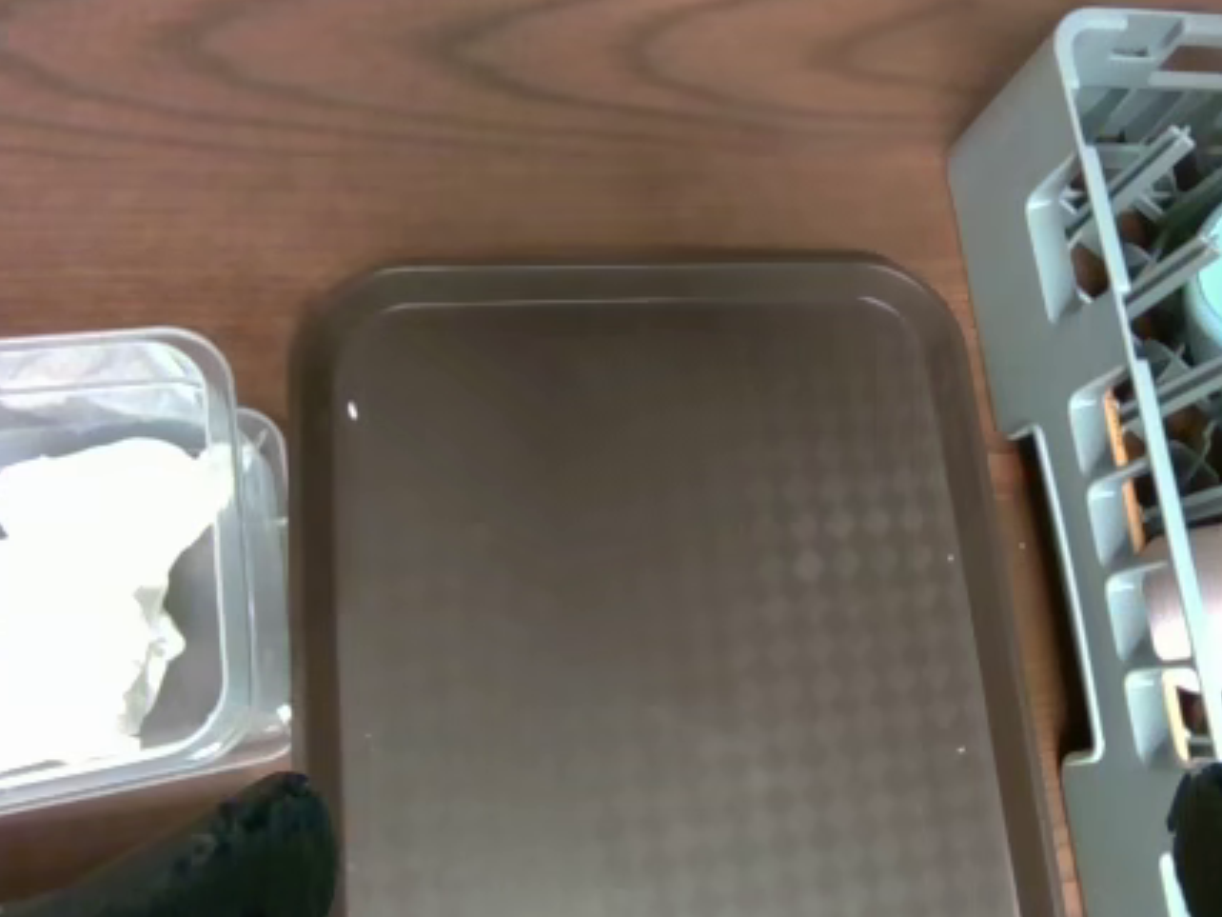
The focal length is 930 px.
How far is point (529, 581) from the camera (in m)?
0.39
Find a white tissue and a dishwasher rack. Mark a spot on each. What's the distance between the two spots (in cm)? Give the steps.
White tissue: at (101, 512), depth: about 32.7 cm
Dishwasher rack: at (1160, 104), depth: about 46.1 cm
Gap across the image: about 48.1 cm
Depth gap = 46.1 - 32.7 = 13.4 cm
Total distance = sqrt(gap across the image^2 + depth gap^2) = sqrt(48.1^2 + 13.4^2) = 49.9 cm
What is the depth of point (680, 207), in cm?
44.7
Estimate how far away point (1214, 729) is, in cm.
33.5
